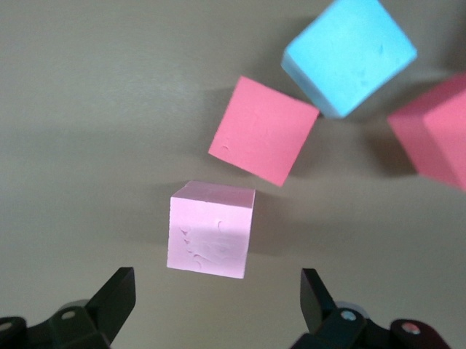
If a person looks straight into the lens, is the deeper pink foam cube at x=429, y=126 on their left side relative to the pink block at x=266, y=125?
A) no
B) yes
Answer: B) yes
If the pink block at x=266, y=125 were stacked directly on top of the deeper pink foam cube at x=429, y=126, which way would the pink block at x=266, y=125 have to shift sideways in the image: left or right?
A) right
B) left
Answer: A) right
